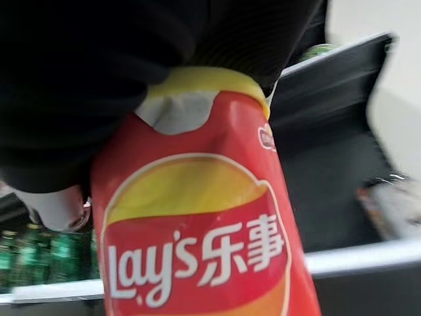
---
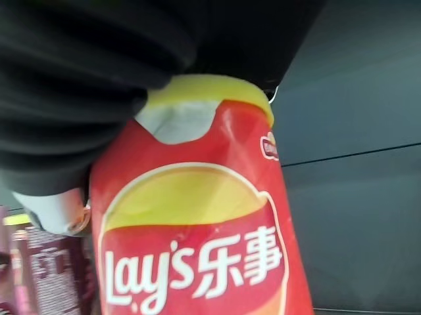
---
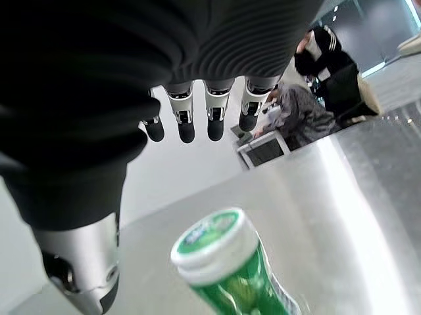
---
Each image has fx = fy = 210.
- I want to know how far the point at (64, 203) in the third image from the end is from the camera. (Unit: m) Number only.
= 0.094
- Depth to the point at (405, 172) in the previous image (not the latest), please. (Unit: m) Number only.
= 0.276
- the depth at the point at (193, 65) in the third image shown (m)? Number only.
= 0.073
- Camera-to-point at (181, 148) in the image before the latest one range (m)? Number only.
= 0.067
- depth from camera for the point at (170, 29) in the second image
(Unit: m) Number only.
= 0.051
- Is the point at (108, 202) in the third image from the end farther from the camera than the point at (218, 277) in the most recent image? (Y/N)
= N.
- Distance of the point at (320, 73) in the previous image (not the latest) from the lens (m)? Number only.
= 0.302
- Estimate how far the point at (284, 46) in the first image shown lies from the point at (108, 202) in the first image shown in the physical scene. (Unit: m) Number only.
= 0.084
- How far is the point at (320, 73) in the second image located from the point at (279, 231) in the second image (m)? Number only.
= 0.319
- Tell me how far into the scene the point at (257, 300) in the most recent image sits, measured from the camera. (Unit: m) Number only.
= 0.125
